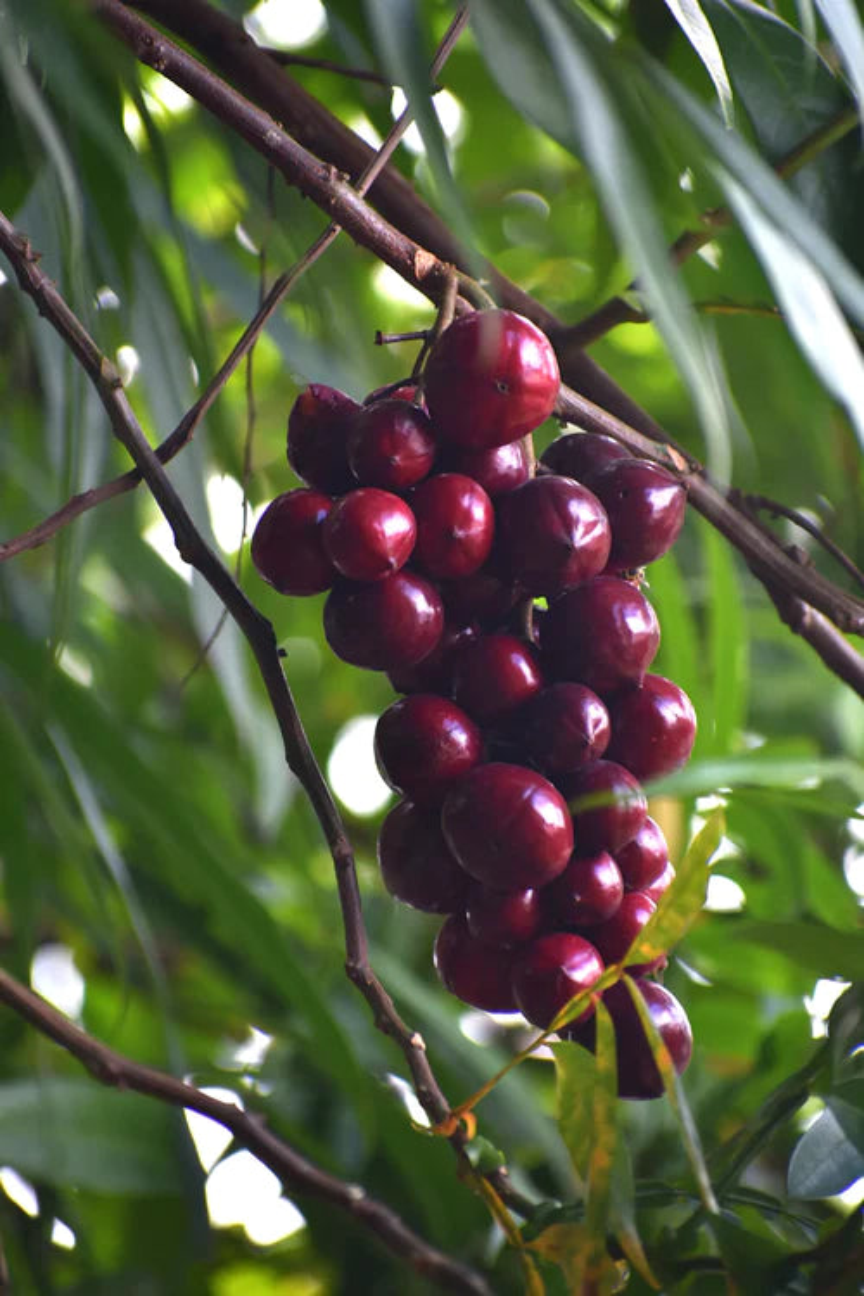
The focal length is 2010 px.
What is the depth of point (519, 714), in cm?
38.3
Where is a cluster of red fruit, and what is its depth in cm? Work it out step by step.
Position in the image: (501, 671)
Endpoints: (432, 346), (626, 1092)
Apparent size = sqrt((626 - 432)**2 + (1092 - 346)**2) = 771 px
True size ~ 14.5 cm
Depth = focal length * true size / apparent size = 2010 * 14.5 / 771 = 37.8 cm
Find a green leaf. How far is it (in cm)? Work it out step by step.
Position in the image: (679, 897)
Endpoints: (643, 961), (723, 814)
Apparent size = sqrt((723 - 643)**2 + (961 - 814)**2) = 167 px
True size ~ 2.9 cm
Depth = focal length * true size / apparent size = 2010 * 2.9 / 167 = 34.9 cm
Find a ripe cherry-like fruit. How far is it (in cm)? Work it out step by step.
Position in the image: (489, 379)
Endpoints: (448, 439), (529, 320)
Apparent size = sqrt((529 - 448)**2 + (439 - 320)**2) = 144 px
True size ~ 2.6 cm
Depth = focal length * true size / apparent size = 2010 * 2.6 / 144 = 36.3 cm
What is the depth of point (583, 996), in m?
0.357
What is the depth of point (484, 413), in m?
0.360
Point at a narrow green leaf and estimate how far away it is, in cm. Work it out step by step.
Position in the image: (676, 1099)
Endpoints: (631, 977), (716, 1212)
Apparent size = sqrt((716 - 631)**2 + (1212 - 977)**2) = 250 px
True size ~ 4.3 cm
Depth = focal length * true size / apparent size = 2010 * 4.3 / 250 = 34.6 cm
